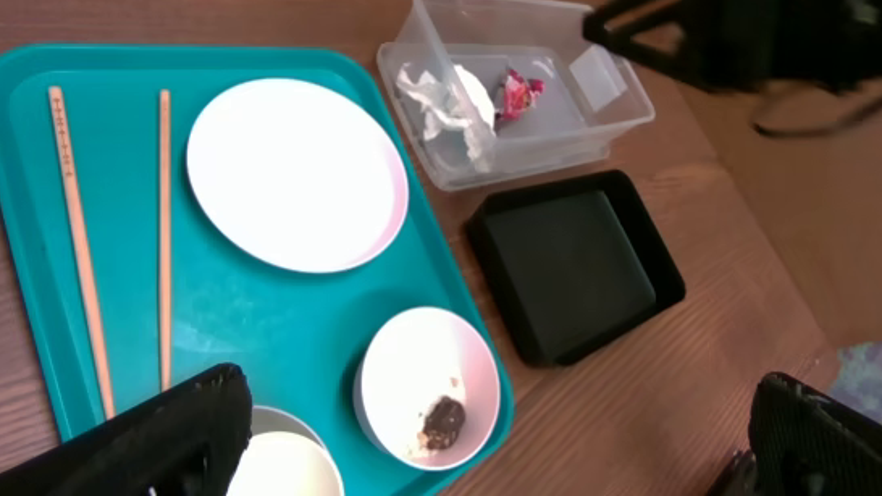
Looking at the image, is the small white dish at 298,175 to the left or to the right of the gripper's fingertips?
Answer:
Left.
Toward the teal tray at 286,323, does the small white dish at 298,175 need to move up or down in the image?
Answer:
Down.
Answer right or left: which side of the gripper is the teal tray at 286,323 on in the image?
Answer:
Left.
